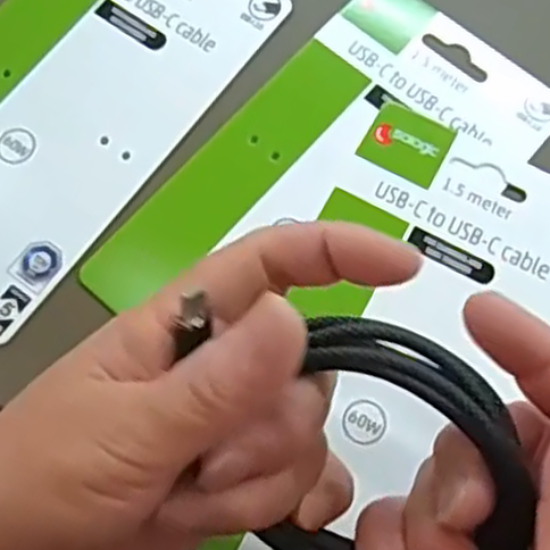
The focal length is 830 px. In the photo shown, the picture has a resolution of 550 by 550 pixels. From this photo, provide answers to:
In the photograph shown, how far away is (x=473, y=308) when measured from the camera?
217mm

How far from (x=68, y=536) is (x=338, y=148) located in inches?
6.99

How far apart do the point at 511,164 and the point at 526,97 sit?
0.102 ft

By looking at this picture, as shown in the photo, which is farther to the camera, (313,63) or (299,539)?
(313,63)

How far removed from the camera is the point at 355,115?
327mm

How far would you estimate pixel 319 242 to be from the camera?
216 mm

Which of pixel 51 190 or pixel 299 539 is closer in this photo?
pixel 299 539

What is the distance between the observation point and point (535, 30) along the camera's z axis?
334 mm

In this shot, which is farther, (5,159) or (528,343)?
(5,159)

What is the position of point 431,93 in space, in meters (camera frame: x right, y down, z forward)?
(0.063, -0.073, 0.329)

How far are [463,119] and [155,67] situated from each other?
126mm

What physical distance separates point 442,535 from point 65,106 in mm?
218

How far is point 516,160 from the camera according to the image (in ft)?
1.05

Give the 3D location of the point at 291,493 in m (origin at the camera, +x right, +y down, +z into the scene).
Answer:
(0.004, 0.056, 0.222)

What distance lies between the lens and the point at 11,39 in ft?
1.12

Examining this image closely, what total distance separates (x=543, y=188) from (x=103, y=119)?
174 millimetres

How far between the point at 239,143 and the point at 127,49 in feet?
0.21

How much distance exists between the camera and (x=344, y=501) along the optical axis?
23.8 centimetres

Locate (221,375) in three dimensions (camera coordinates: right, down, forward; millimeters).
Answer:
(-12, 23, 195)

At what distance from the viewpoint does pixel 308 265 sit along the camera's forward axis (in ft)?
0.72

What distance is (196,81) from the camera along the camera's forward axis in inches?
13.05
